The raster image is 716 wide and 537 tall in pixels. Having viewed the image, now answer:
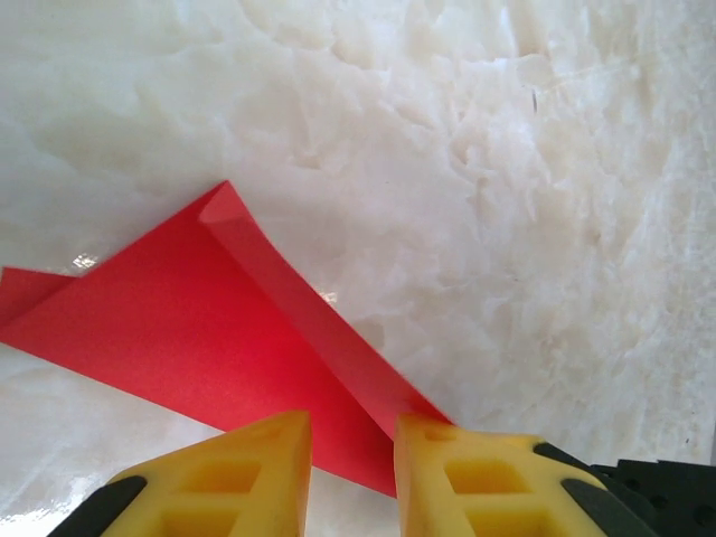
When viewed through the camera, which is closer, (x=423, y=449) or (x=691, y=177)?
(x=423, y=449)

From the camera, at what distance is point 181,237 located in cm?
13.5

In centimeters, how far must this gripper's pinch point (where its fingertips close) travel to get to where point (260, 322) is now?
7.1

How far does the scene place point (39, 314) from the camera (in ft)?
0.38

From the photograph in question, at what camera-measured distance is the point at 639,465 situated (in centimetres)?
15.1

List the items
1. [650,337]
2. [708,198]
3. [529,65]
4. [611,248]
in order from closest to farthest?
[529,65], [611,248], [650,337], [708,198]

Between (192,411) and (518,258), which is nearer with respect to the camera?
(192,411)

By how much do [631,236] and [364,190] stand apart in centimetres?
26.7

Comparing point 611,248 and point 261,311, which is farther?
point 611,248

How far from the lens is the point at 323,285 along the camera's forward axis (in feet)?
0.56

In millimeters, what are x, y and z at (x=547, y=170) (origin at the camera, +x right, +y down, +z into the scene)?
(117, -60, 260)

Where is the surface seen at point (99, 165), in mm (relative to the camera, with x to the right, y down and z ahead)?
(-70, -30, 122)

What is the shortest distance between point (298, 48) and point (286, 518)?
146mm

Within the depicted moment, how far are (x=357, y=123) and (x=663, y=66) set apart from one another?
1.069ft

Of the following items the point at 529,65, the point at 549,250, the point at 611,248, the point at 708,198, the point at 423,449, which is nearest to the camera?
the point at 423,449

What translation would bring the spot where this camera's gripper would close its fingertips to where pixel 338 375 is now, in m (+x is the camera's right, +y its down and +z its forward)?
(-0.006, 0.005, 0.073)

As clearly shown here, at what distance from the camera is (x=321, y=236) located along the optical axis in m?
0.17

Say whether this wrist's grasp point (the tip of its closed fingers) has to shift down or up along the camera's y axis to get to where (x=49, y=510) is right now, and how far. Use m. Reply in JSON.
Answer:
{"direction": "down", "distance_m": 0.033}

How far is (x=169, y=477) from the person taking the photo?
0.06 meters

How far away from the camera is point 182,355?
140mm

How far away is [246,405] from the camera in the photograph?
15.4cm

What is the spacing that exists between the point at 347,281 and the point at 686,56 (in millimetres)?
403

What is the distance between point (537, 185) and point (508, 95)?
5.5 cm

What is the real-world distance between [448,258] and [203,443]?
160mm

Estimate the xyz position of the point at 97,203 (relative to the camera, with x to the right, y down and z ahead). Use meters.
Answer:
(-0.071, -0.019, 0.122)

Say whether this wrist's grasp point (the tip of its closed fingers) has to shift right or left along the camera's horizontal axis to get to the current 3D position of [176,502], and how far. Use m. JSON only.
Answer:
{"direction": "left", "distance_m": 0.024}

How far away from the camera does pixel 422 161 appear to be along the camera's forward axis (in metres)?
0.20
